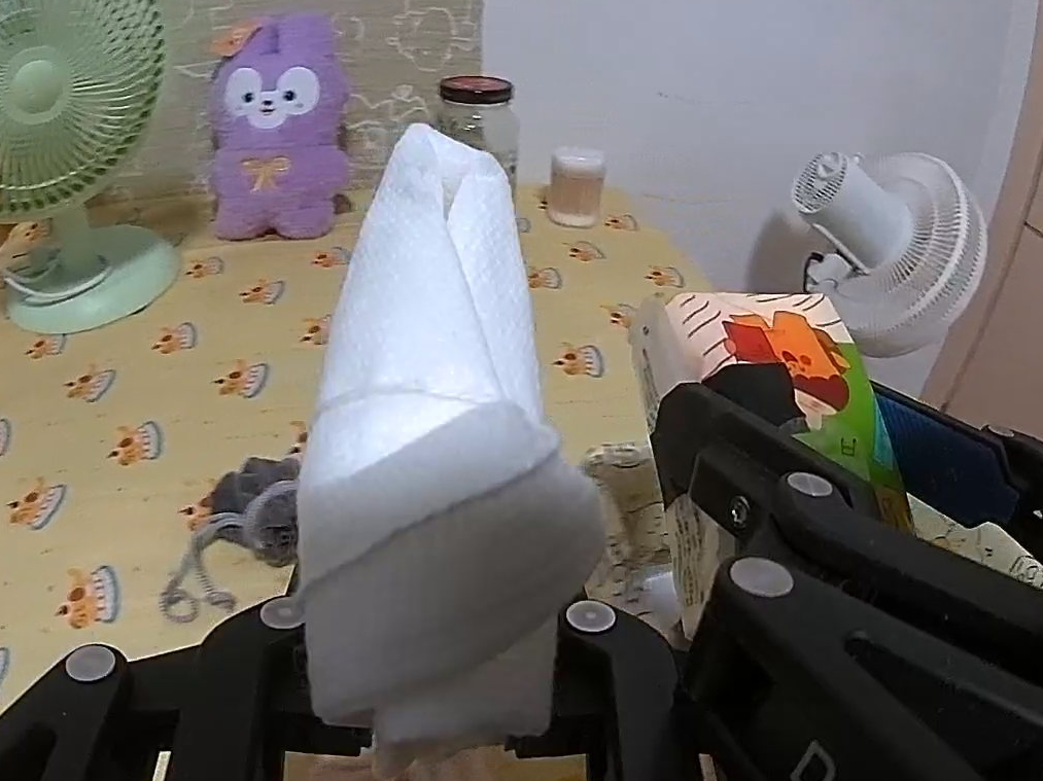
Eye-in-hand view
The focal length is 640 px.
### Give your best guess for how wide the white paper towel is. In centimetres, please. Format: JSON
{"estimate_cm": 2.6}

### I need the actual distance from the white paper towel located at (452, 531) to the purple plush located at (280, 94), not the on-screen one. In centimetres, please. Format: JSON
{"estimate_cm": 56.4}

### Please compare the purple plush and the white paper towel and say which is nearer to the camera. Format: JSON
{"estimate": "white paper towel"}

